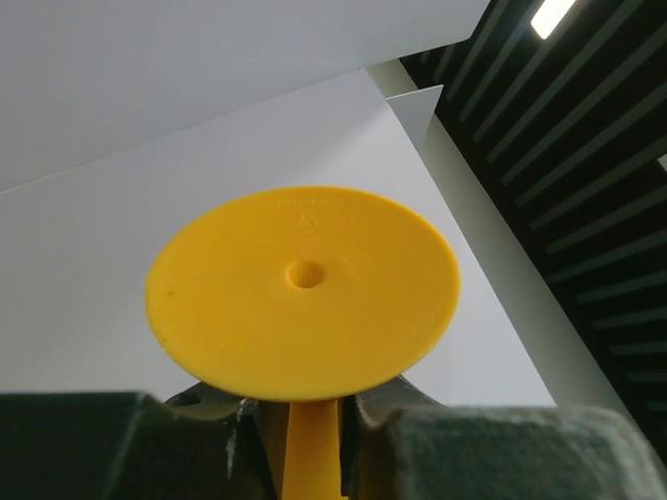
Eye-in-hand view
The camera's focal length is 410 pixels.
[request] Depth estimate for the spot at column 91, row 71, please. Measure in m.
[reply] Roughly 0.570m.
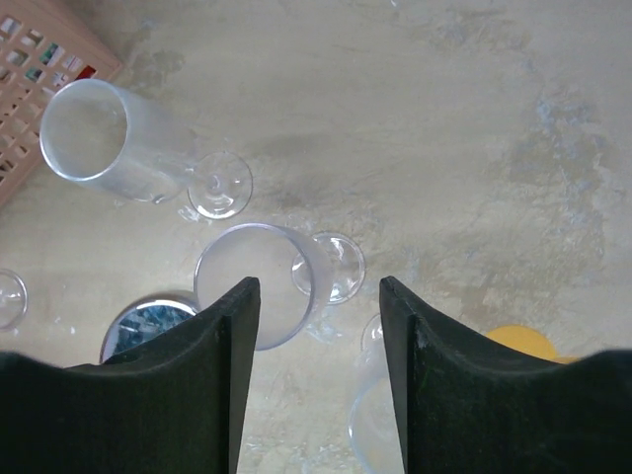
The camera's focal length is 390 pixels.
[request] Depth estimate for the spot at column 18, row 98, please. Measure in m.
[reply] Roughly 0.354m.
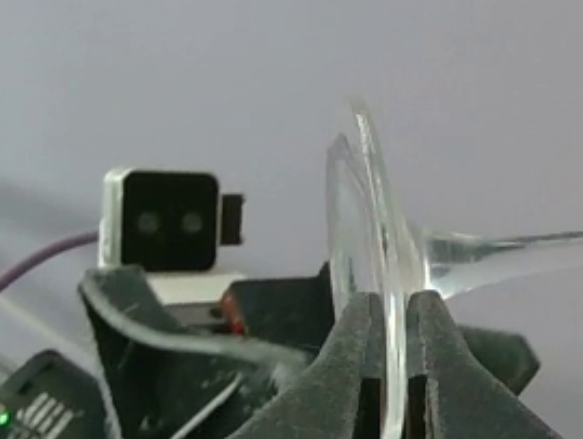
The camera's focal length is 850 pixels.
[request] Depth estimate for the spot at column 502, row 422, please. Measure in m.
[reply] Roughly 0.086m.
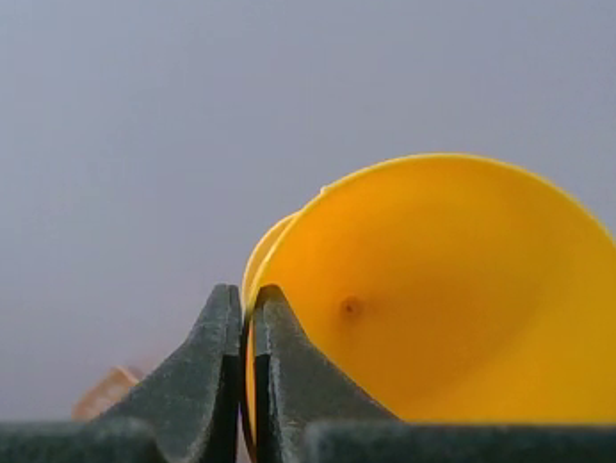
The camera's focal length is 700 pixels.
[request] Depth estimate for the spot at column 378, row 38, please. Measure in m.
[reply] Roughly 0.628m.
